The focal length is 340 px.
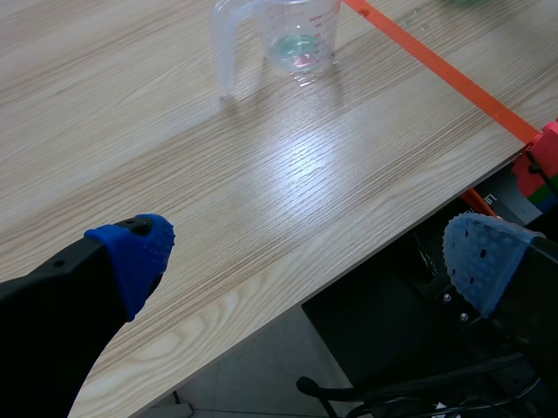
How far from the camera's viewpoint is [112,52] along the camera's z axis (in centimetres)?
39.7

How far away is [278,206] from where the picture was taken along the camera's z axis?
0.960 feet

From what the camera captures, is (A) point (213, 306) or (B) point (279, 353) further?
(B) point (279, 353)

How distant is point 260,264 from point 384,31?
29.0cm

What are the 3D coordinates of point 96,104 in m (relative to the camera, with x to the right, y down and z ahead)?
(-0.198, -0.119, 0.363)

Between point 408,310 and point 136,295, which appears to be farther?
point 408,310

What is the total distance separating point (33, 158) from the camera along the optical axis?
0.34 meters

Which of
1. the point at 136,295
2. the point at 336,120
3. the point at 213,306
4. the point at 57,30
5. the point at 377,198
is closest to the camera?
the point at 136,295

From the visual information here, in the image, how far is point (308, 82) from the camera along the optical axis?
1.149 ft

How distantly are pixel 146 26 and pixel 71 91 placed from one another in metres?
0.12

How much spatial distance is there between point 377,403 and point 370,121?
0.33 meters

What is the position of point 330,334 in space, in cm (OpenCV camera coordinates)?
(6.7, 16.4, 46.9)

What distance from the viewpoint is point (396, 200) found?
0.29 m

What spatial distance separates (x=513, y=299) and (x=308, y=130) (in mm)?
264

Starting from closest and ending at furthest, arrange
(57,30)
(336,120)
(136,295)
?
(136,295)
(336,120)
(57,30)

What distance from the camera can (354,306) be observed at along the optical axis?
18.74 inches

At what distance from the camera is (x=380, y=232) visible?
0.904ft

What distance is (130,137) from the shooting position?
0.34 meters

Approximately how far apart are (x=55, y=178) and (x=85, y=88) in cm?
11.7

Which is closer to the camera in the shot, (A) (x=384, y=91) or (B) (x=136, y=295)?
(B) (x=136, y=295)

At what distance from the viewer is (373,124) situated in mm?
321

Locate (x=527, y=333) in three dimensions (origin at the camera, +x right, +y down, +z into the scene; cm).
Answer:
(5.8, 2.8, 8.0)

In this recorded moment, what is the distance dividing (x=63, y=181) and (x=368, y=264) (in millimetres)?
388
